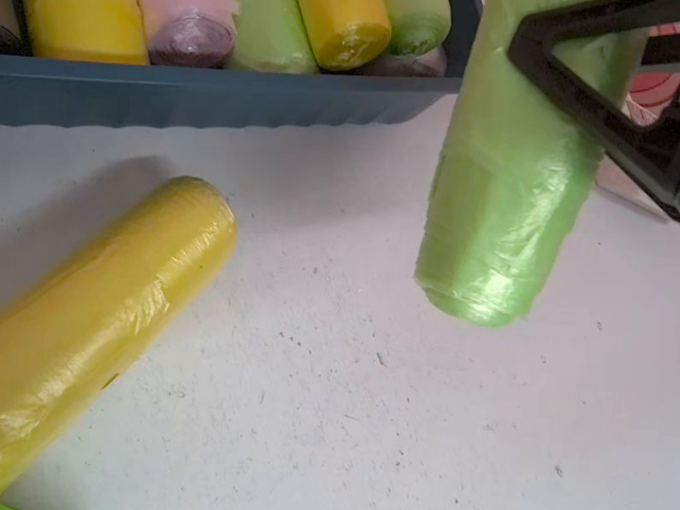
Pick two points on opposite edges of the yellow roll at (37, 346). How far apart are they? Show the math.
Actual size ≈ 4.5 cm
Opposite edges: (1, 310), (92, 403)
Size in pixels = √((92 - 1)² + (403 - 310)²) = 130 px
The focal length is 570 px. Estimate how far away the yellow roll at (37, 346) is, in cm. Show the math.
Distance from the camera = focal length × actual size / size in pixels = 570 × 4.5 / 130 = 19.7 cm
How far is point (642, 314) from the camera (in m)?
0.481
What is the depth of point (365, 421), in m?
0.315
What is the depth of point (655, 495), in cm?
41.9
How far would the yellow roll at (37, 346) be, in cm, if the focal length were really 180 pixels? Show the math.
Distance from the camera = focal length × actual size / size in pixels = 180 × 4.5 / 130 = 6.2 cm
